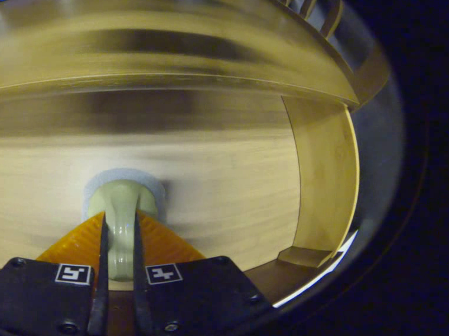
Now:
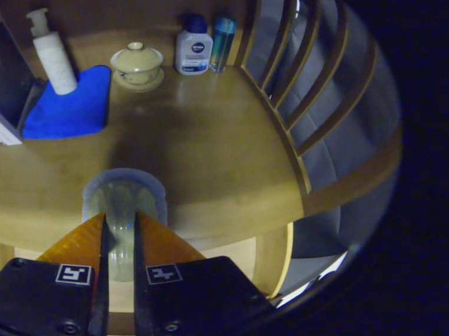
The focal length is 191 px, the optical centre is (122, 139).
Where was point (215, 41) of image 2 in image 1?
out of view
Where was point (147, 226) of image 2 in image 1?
on the gripper
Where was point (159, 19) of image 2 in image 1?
out of view
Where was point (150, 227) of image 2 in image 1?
on the gripper
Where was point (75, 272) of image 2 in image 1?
on the gripper
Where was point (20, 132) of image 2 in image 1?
out of view
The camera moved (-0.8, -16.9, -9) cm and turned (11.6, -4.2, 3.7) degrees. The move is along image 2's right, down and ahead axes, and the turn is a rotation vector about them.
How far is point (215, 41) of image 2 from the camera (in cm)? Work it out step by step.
Match in image 1: out of view, so can't triangulate
Depth: about 26.5 cm
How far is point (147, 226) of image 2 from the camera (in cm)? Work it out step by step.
Match in image 1: it moves with the camera, so can't triangulate
Depth: about 11.6 cm
